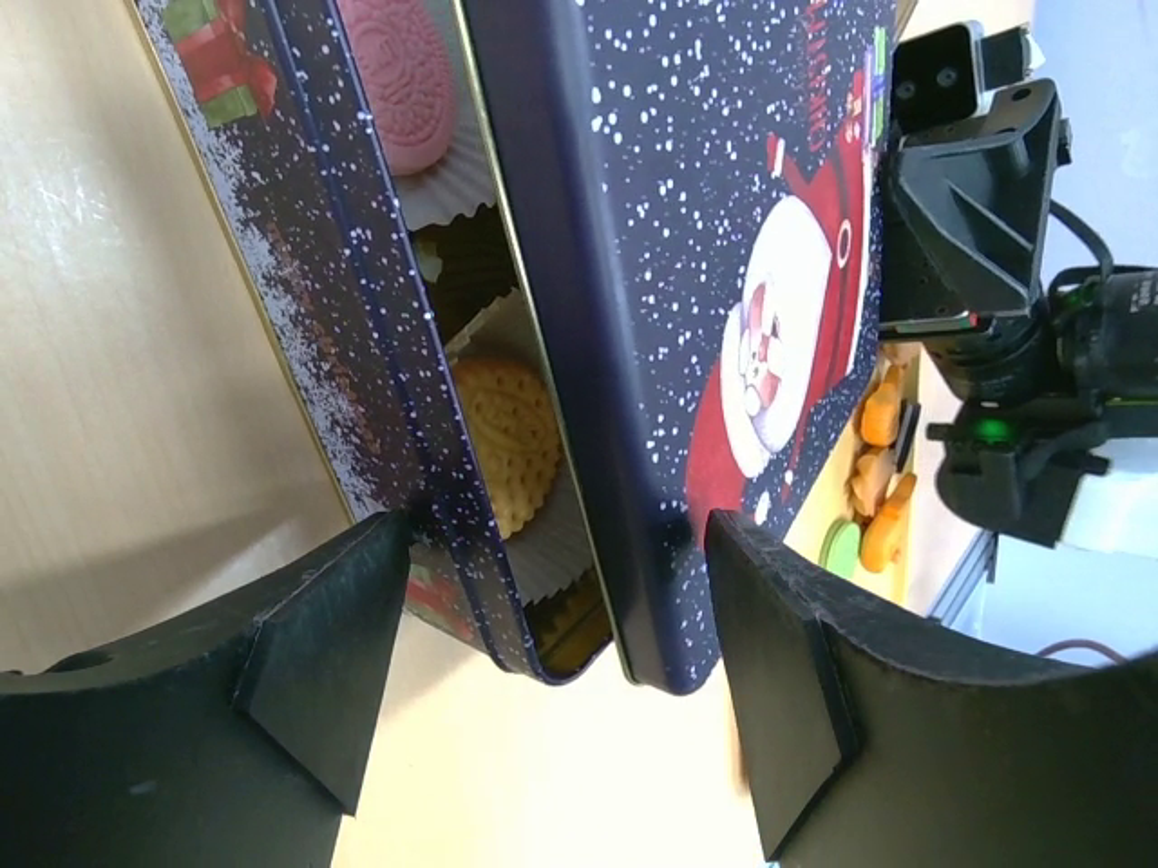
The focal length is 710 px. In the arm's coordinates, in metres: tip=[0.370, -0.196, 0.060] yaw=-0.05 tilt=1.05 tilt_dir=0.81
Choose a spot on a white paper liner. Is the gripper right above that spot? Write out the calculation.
White paper liner: pixel (549, 552)
Going straight down, the gripper lands at: (556, 521)
Offset right in the image ≈ 0.023 m
Offset up in the image ≈ -0.018 m
Image right, in the arm's axes = (cos(yaw), sin(yaw)) = (cos(-0.05), sin(-0.05)) = (0.999, -0.050)
Image up, in the arm's axes = (-sin(yaw), cos(yaw)) = (0.050, 0.999)
Move = offset right * image right + offset up * image up = 0.023 * (0.999, -0.050) + (-0.018) * (0.050, 0.999) = (0.022, -0.019) m
New position = tip + move = (0.370, -0.196) + (0.022, -0.019) = (0.392, -0.215) m
Distance to move = sqrt(0.022^2 + (-0.019)^2) = 0.029 m
Lined up (within 0.02 m)? 0.029 >= 0.02, so no
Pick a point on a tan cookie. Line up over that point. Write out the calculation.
Tan cookie: pixel (503, 398)
Going straight down, the gripper lands at: (556, 521)
Offset right in the image ≈ 0.014 m, ignoring height (the point only appears left of the landing spot because of the viewpoint)
Offset up in the image ≈ 0.023 m
Image right, in the arm's axes = (cos(yaw), sin(yaw)) = (cos(-0.05), sin(-0.05)) = (0.999, -0.050)
Image up, in the arm's axes = (-sin(yaw), cos(yaw)) = (0.050, 0.999)
Move = offset right * image right + offset up * image up = 0.014 * (0.999, -0.050) + 0.023 * (0.050, 0.999) = (0.015, 0.022) m
New position = tip + move = (0.370, -0.196) + (0.015, 0.022) = (0.385, -0.174) m
Distance to move = sqrt(0.015^2 + 0.022^2) = 0.027 m
Already lined up (within 0.02 m)? 0.027 >= 0.02, so no
